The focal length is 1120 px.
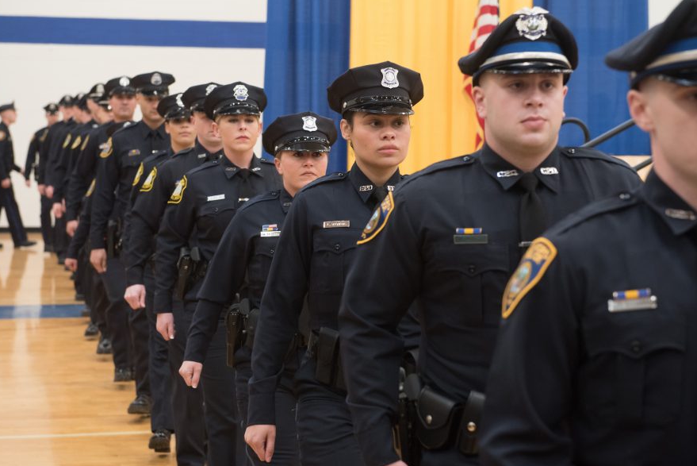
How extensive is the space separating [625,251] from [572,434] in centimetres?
31

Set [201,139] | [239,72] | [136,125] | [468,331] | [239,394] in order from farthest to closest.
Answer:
1. [239,72]
2. [136,125]
3. [201,139]
4. [239,394]
5. [468,331]

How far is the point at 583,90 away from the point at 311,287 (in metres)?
4.08

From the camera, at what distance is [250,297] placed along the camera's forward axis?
4506mm

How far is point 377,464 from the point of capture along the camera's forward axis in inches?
98.8

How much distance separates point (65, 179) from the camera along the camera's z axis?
12.1 m

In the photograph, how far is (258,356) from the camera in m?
3.66

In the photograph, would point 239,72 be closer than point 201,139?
No

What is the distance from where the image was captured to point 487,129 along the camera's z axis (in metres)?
2.53

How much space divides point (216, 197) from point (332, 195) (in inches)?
69.7

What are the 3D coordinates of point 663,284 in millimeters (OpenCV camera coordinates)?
(491, 80, 1751)

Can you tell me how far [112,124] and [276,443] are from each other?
228 inches

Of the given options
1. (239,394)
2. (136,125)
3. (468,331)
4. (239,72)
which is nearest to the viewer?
(468,331)

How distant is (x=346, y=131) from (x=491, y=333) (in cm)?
153

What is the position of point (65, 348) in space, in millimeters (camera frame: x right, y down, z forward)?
(-2408, 978, 9480)

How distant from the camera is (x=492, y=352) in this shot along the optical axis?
2.38m

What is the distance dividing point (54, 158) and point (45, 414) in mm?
7518

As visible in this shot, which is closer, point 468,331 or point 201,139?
point 468,331

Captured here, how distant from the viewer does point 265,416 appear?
3.62 metres

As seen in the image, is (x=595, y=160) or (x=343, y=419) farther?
(x=343, y=419)

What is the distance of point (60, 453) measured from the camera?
20.5ft

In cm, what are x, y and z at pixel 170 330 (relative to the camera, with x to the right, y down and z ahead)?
(-88, 48, 551)

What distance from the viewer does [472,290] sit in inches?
95.0
